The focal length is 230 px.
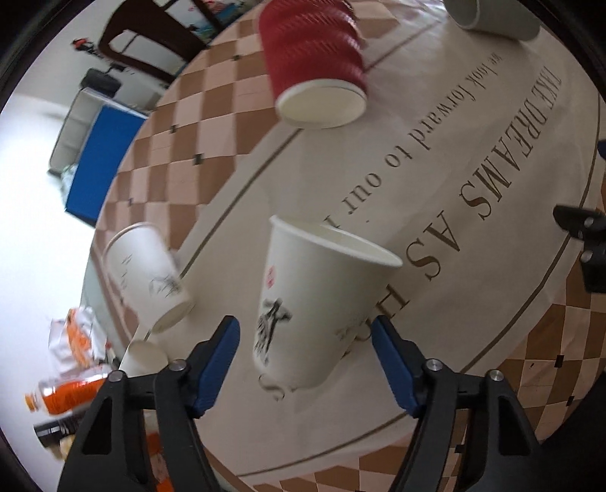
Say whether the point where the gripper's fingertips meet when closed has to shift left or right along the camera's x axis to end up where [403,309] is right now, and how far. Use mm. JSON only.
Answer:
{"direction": "right", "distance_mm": 69}

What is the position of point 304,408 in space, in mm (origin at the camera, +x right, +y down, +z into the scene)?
(0, 134, 173)

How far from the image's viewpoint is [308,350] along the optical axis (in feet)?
0.360

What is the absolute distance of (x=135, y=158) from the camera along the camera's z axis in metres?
0.262

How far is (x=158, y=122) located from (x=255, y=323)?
31.0cm

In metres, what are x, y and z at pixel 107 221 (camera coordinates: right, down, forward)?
(-0.339, -0.059, 0.290)

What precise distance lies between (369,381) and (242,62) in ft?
1.163

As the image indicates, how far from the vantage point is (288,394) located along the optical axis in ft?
0.584

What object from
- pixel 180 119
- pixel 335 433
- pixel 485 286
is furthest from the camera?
pixel 180 119

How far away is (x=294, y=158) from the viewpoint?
0.177m

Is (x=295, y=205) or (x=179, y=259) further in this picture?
(x=179, y=259)

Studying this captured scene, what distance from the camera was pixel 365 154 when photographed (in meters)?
0.158

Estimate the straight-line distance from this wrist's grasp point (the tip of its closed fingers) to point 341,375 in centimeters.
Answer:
7.3

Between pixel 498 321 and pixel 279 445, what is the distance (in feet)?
0.767

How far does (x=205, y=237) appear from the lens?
0.206 meters

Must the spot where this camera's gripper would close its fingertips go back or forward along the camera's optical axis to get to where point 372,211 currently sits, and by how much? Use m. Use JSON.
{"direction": "forward", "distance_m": 0.026}

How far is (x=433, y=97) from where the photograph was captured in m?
0.136

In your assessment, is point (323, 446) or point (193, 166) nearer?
point (323, 446)

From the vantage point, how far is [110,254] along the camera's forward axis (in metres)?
0.162

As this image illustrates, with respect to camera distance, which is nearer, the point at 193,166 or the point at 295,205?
the point at 295,205

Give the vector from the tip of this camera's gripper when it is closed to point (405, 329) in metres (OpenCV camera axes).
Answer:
(0.072, 0.017, 0.018)

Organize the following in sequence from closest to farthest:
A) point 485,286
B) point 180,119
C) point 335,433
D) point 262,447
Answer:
point 485,286
point 335,433
point 262,447
point 180,119

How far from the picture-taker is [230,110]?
0.201 meters

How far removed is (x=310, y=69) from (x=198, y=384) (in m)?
0.165

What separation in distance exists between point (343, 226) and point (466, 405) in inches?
5.35

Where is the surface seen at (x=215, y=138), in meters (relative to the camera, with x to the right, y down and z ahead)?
(-0.092, -0.121, 0.206)

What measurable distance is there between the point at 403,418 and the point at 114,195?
1.584ft
